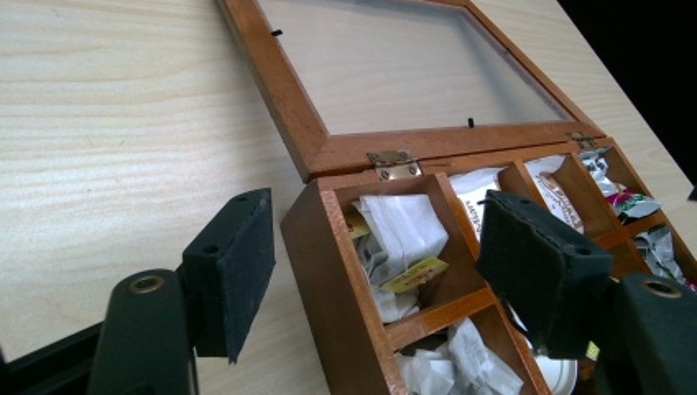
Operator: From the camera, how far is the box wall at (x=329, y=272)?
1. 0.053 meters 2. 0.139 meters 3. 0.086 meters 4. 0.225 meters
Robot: 2
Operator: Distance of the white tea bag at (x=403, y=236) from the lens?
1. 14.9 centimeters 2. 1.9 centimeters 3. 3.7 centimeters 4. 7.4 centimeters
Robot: 1
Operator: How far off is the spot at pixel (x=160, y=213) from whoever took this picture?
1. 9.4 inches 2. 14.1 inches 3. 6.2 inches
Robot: 3
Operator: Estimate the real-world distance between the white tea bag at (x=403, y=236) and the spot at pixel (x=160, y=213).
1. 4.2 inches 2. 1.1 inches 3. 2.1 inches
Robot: 1
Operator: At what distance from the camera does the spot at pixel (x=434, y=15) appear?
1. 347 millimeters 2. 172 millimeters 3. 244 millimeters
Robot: 1
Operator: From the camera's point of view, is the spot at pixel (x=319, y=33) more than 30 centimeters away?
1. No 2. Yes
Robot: 1
